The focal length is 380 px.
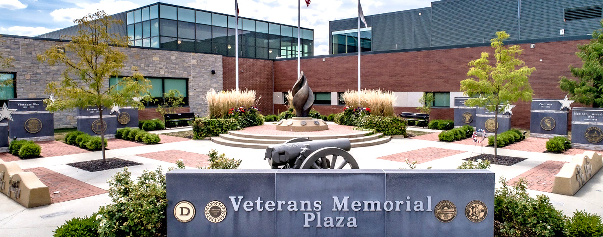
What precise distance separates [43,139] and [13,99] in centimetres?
188

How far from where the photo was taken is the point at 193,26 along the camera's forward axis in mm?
27938

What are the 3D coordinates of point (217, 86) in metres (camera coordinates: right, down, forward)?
(-5.66, -2.12, 25.55)

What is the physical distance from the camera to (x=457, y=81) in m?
20.7

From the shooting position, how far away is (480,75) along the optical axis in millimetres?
10625

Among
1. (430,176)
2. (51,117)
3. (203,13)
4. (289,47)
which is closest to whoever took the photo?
(430,176)

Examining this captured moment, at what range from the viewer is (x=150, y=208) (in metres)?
4.65

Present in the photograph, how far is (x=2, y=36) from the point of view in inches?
663

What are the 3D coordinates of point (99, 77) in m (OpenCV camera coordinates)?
(-5.33, -1.08, 10.05)

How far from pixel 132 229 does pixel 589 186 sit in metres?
8.82

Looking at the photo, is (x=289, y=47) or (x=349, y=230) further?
(x=289, y=47)

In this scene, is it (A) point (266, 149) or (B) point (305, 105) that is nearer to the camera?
(A) point (266, 149)

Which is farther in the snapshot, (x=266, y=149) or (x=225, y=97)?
(x=225, y=97)

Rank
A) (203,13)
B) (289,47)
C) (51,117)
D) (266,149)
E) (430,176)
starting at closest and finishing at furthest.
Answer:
1. (430,176)
2. (266,149)
3. (51,117)
4. (203,13)
5. (289,47)

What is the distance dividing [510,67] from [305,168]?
25.8ft

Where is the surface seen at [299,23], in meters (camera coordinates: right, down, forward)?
(-0.10, -5.64, 22.61)

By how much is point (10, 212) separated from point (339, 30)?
32910 millimetres

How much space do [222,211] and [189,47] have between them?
999 inches

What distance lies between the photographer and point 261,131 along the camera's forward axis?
597 inches

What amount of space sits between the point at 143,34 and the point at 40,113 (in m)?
14.3

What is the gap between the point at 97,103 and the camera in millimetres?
10164

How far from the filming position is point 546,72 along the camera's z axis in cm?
1812

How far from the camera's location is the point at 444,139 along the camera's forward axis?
588 inches
